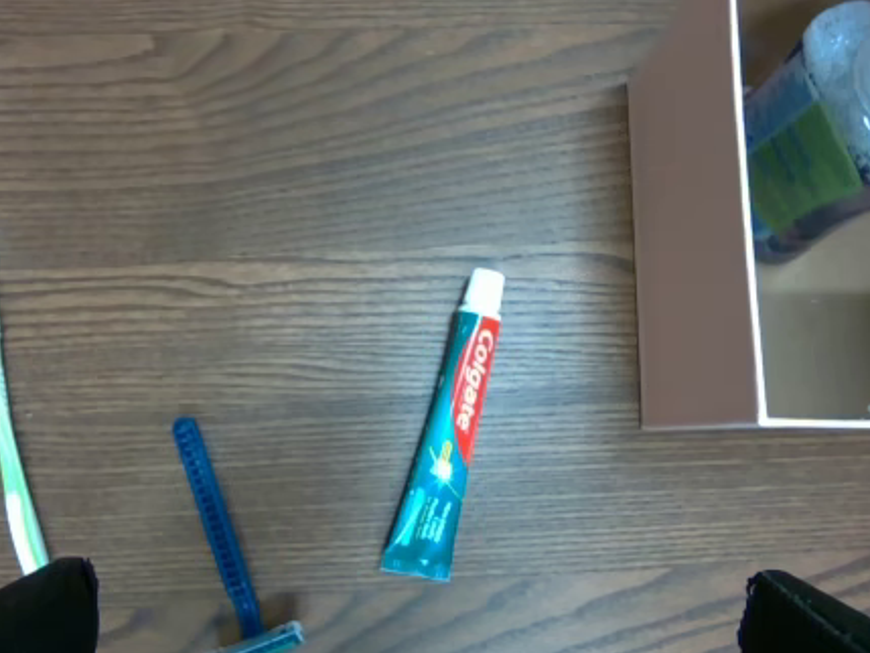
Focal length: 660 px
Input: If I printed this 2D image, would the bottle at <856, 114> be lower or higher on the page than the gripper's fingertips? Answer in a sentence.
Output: The bottle at <856, 114> is higher in the 2D image.
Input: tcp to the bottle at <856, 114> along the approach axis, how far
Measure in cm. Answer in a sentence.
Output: Measured along the approach axis, the fingertips are short of the bottle at <856, 114> by 18.6 centimetres.
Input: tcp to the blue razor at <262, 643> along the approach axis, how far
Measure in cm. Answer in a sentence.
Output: Measured along the approach axis, the fingertips are short of the blue razor at <262, 643> by 13.1 centimetres.
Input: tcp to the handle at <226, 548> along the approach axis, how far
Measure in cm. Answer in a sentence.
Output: Measured along the approach axis, the fingertips are short of the handle at <226, 548> by 15.9 centimetres.
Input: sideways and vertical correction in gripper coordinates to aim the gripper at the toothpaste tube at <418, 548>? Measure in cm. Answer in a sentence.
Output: To center the toothpaste tube at <418, 548> on the tool axis, the gripper moves 0.2 centimetres left and 13.8 centimetres down.
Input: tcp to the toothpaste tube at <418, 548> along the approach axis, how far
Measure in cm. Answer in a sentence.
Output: Measured along the approach axis, the fingertips are short of the toothpaste tube at <418, 548> by 16.2 centimetres.
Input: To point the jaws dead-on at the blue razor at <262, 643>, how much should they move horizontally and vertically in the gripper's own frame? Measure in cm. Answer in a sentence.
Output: To center the blue razor at <262, 643> on the tool axis, the gripper moves 7.0 centimetres left and 16.5 centimetres down.
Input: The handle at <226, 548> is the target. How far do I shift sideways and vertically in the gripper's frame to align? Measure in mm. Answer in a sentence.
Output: In the gripper frame, pointing the fingers straight at the handle at <226, 548> calls for a shift of 89 millimetres left and 136 millimetres down.
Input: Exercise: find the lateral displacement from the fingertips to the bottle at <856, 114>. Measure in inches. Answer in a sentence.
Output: Centering the tool tip on the bottle at <856, 114> calls for a sideways translation of 6.3 inches right.
